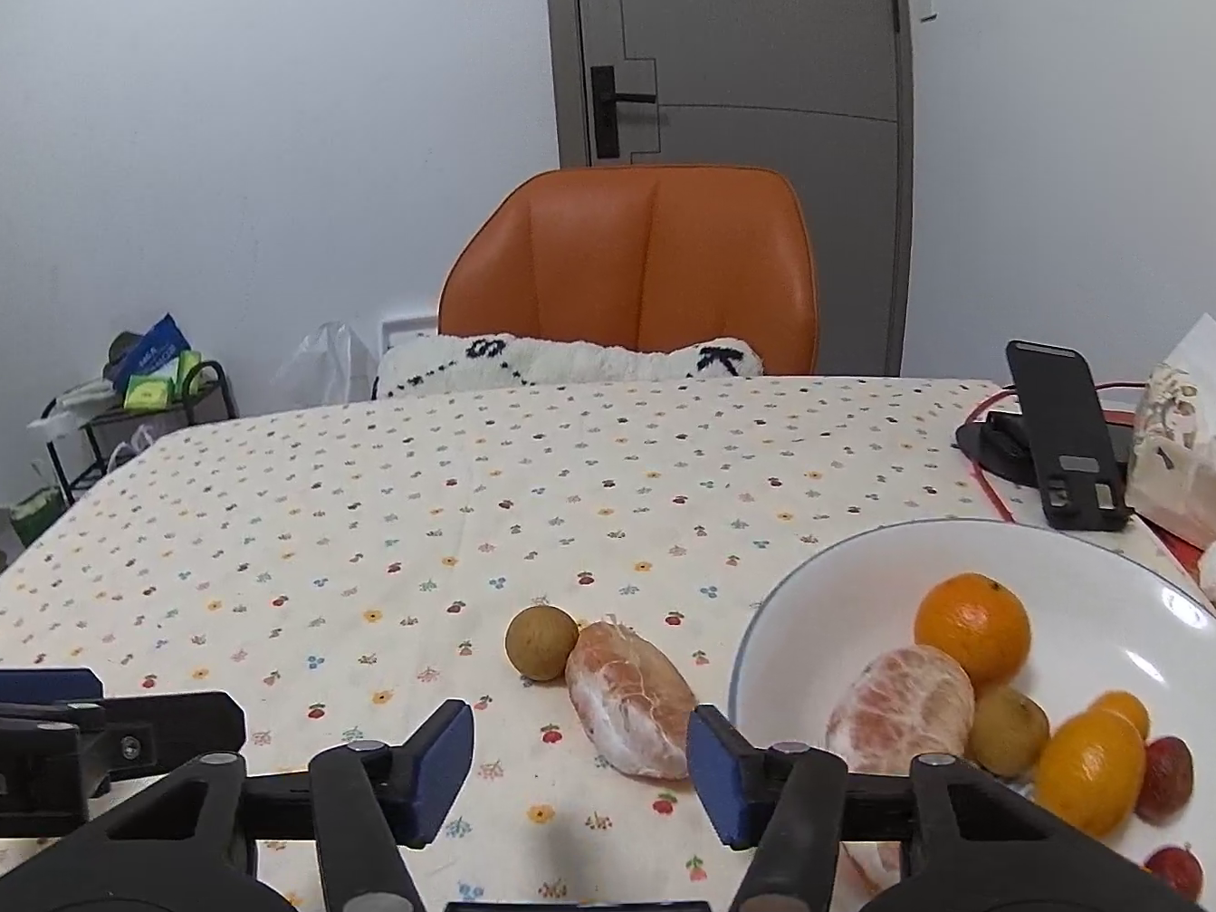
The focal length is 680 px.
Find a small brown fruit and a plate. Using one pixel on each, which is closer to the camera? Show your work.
Small brown fruit: at (541, 643), depth ≈ 23.1 cm
Plate: at (1102, 572), depth ≈ 20.5 cm
Depths: 20.5 < 23.1
Closer: plate
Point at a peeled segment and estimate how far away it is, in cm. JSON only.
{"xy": [630, 711], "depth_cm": 19.6}
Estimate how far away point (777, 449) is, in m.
0.375
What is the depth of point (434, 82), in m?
1.313
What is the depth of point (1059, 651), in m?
0.206
